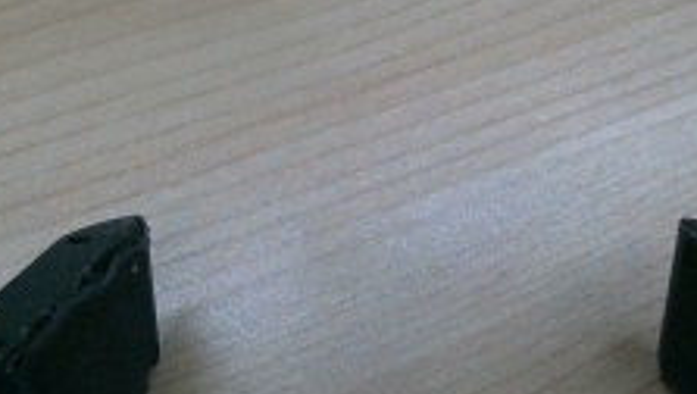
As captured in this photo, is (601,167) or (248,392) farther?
(601,167)

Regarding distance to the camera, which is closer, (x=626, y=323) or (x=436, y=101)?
(x=626, y=323)

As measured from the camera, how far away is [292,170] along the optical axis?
0.120 metres

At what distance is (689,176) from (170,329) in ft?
0.303

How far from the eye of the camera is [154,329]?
0.100 m

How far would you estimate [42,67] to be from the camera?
0.132m

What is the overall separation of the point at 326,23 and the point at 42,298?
8.7cm

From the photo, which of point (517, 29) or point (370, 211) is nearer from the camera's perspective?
point (370, 211)

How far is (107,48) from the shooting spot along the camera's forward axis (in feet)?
0.440

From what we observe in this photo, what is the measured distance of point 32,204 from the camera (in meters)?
0.116

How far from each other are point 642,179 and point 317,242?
0.058 metres

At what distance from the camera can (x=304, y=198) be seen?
117mm

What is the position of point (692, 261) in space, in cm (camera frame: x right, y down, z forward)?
(4.2, 0.8, 8.3)

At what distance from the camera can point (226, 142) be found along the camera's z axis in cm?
12.3

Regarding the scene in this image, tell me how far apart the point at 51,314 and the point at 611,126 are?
0.100m

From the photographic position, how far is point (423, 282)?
10.9cm

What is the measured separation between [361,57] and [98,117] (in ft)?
0.166

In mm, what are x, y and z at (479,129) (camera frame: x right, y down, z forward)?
(24, -12, 124)

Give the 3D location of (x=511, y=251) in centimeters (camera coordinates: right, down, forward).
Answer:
(2.7, 0.9, 11.2)

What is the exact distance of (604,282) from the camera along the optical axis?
0.359 ft

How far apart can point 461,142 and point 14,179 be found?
79 mm
